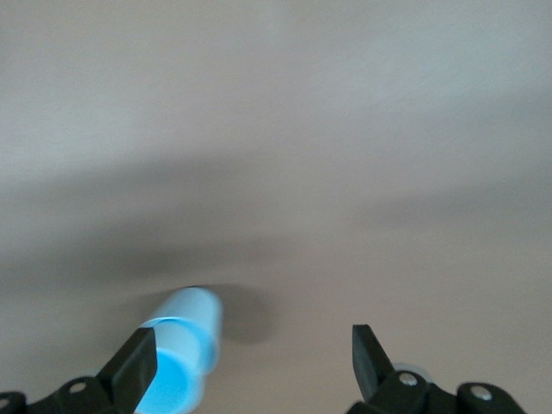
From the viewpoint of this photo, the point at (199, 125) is 350 millimetres away.
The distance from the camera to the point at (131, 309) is 410 millimetres.
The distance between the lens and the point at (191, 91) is 342 millimetres.
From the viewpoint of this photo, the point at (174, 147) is 357 millimetres away.
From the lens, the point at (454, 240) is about 373 millimetres away.
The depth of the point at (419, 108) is 338 millimetres.
